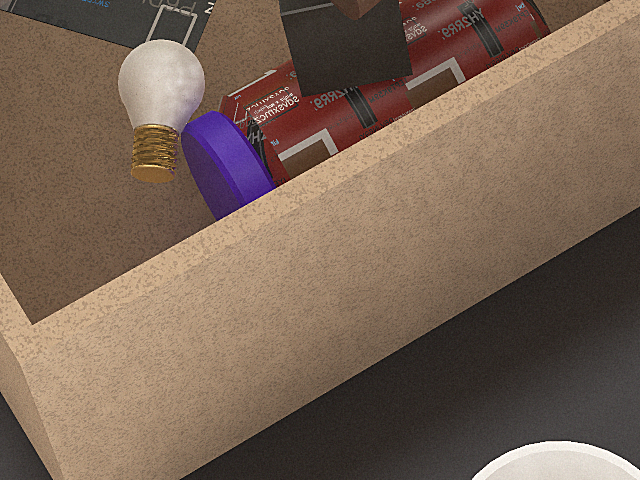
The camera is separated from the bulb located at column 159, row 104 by 71.2 centimetres.
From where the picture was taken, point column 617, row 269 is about 75.7 centimetres away.
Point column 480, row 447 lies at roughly 72.7 centimetres from the camera.
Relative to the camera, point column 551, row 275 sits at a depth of 75.6 centimetres.
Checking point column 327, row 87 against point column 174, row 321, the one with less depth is point column 174, row 321.
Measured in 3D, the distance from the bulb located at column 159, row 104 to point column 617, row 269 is 18.9 centimetres.
